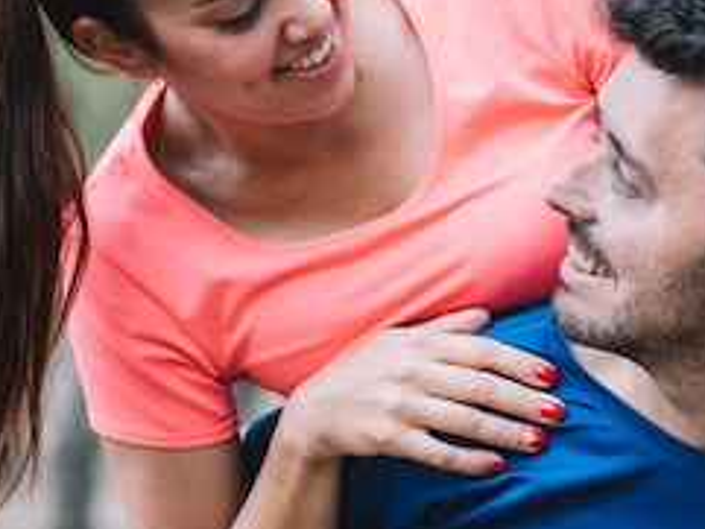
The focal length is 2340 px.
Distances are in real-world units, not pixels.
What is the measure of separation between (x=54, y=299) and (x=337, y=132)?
436 millimetres

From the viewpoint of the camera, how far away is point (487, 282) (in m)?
2.93

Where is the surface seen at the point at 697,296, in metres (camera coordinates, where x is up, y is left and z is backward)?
(-0.04, -0.39, -2.60)

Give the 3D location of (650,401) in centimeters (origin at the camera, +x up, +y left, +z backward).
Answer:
(-16, -34, -269)

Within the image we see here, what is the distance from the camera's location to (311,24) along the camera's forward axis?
2842 millimetres

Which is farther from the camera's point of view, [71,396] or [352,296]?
[71,396]

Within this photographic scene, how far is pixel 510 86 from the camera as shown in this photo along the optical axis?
121 inches

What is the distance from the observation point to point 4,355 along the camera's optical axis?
2.85 metres

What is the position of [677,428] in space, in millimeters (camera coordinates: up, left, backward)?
(-188, -371, -2661)

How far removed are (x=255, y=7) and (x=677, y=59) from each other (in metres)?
0.52

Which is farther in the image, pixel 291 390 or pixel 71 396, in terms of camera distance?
pixel 71 396

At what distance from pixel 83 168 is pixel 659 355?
2.54 feet

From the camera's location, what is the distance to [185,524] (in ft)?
9.40

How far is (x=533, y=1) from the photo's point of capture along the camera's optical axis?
10.4 ft

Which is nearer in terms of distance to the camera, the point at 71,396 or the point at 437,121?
the point at 437,121

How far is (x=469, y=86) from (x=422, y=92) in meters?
0.08

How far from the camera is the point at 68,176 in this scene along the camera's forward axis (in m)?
2.85

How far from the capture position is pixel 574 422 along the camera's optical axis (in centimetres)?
269

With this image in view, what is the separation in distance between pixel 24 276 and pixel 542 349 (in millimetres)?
625

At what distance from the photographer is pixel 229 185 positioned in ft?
9.93

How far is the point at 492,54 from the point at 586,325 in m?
0.60
